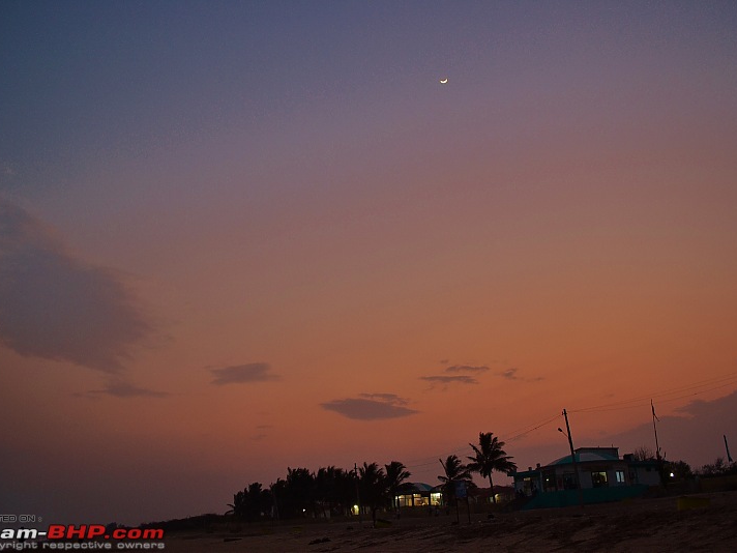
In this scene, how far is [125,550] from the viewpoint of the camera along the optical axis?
50503mm

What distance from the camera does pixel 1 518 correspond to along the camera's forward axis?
58320 mm

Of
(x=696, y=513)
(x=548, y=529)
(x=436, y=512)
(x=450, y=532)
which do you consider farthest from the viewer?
(x=436, y=512)

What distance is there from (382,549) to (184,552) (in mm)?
20365

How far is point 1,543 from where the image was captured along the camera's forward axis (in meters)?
43.2

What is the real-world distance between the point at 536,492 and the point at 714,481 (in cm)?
2448

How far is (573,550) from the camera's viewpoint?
2754 centimetres

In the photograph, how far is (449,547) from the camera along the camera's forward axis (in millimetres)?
36592

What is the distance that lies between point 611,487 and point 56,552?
51673 millimetres

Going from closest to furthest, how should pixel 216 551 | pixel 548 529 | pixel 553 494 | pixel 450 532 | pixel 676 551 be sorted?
pixel 676 551 → pixel 548 529 → pixel 450 532 → pixel 216 551 → pixel 553 494

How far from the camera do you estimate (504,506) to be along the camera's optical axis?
2829 inches

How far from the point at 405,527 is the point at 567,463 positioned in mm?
26720

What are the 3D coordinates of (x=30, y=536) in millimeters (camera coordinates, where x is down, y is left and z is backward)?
(15692, 20349, -40865)

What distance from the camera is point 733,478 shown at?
50.6 m

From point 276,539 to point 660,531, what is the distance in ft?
159

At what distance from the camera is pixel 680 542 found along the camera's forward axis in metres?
24.4

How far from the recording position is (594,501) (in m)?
63.1

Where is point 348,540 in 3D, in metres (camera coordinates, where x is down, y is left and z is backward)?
(20.50, 1.55, -52.18)

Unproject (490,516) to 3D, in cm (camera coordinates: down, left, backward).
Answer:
(1996, -1015, -5556)

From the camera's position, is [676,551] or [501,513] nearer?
[676,551]

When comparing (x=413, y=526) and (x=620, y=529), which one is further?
(x=413, y=526)

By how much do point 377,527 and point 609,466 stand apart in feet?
91.8

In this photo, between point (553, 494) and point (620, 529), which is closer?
point (620, 529)
